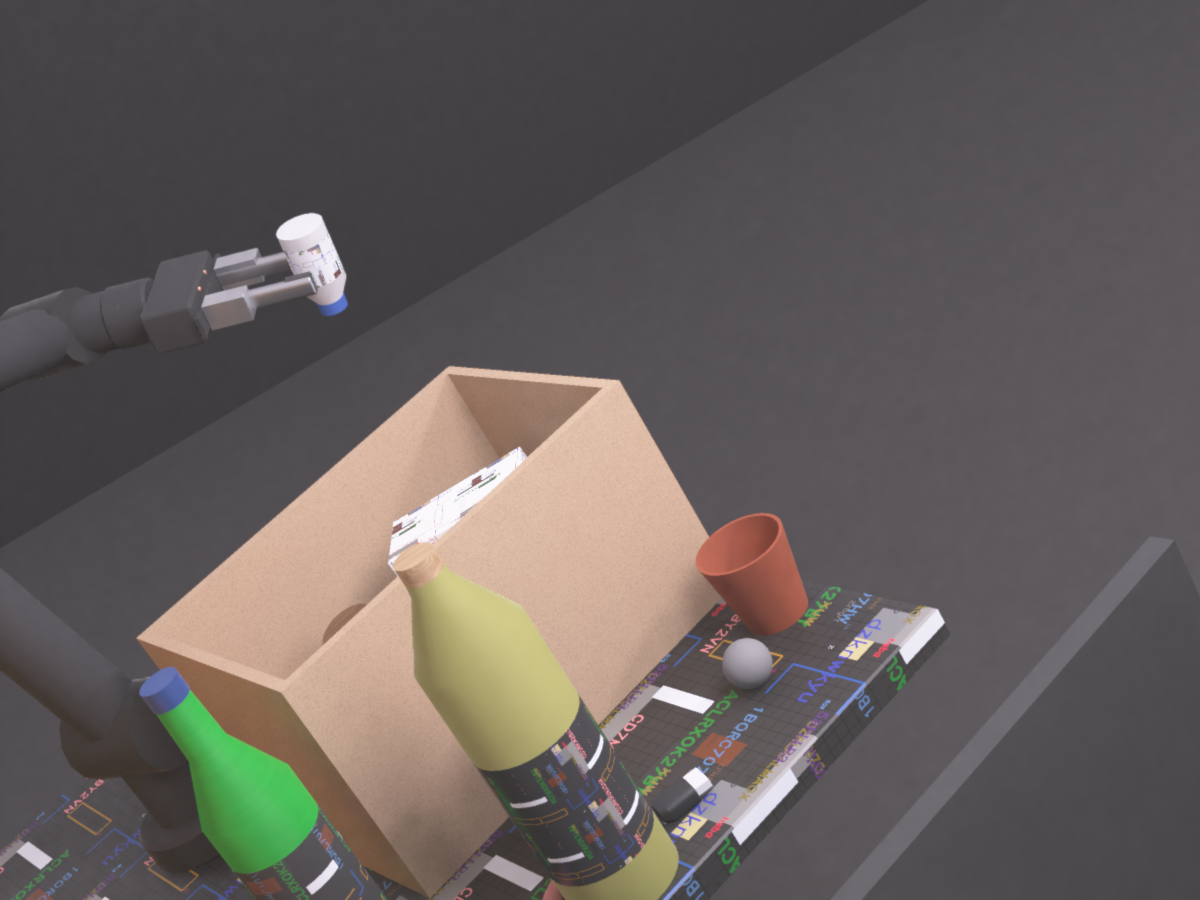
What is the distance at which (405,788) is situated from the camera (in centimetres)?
154.1

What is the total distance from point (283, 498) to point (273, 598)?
7.751 feet

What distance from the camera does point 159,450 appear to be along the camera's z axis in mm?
4656

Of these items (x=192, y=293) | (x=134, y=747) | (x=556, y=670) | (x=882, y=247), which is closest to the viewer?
(x=556, y=670)

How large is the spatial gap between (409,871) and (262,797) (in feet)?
0.621

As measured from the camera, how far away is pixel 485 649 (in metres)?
1.329

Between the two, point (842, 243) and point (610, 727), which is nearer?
point (610, 727)

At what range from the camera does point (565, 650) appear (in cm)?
162.2

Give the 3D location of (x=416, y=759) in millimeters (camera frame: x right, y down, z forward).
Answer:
(-142, 239, 1545)

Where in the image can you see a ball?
(747,663)

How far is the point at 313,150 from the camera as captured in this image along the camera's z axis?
14.698ft

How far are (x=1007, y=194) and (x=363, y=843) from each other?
2.340 meters

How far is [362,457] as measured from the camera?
178.2 centimetres

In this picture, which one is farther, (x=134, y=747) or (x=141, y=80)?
(x=141, y=80)

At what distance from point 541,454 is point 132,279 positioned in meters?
3.098

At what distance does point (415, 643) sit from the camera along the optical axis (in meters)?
1.349

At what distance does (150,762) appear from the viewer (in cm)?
171.4

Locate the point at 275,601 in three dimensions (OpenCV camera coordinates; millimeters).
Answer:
(-283, 132, 1742)
